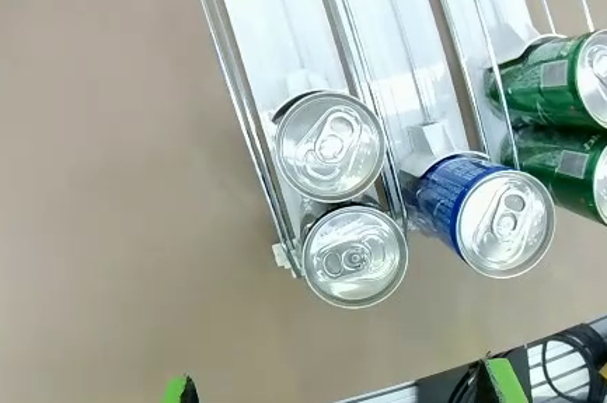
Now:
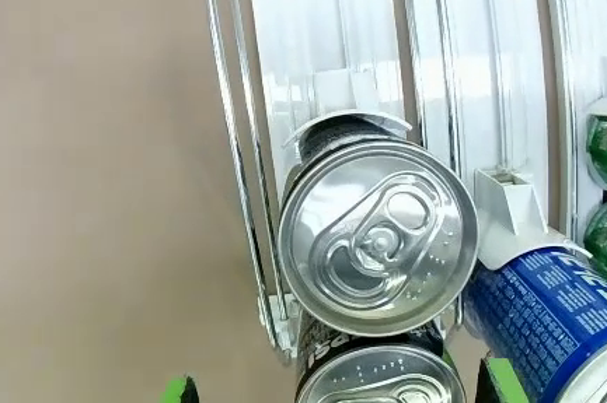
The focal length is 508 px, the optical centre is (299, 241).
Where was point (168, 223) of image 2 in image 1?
[199, 201]
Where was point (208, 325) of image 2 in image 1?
[237, 275]
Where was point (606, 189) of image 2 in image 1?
[510, 122]
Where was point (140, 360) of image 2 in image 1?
[190, 314]
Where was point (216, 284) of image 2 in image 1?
[239, 242]
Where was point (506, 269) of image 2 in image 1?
[428, 174]
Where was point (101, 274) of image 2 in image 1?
[153, 250]
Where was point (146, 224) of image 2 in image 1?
[183, 205]
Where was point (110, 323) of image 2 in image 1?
[163, 288]
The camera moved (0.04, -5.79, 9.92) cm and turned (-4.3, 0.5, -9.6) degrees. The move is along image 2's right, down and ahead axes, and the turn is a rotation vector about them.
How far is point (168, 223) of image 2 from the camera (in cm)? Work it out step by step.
In image 1: (199, 201)
Lens distortion: small
Corrected for the turn = (199, 201) rotated by (4.3, -0.5, 9.6) degrees = (205, 146)
Parallax in y = 146 - 223 = -77 px
Pixels from centre = 146 - 241 = -95 px
Depth = (focal length * move down - pixels from centre * move ahead) / parallax = (508 * (-5.79) - (-95) * 9.92) / (-77) = (-2941.32 - (-942.4)) / (-77) = -1998.92 / (-77) = 26.0 cm
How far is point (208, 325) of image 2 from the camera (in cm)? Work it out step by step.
In image 1: (237, 275)
Lens distortion: small
Corrected for the turn = (237, 275) rotated by (4.3, -0.5, 9.6) degrees = (231, 226)
Parallax in y = 226 - 325 = -99 px
Pixels from centre = 226 - 241 = -15 px
Depth = (focal length * move down - pixels from centre * move ahead) / parallax = (508 * (-5.79) - (-15) * 9.92) / (-99) = (-2941.32 - (-148.8)) / (-99) = -2792.52 / (-99) = 28.2 cm
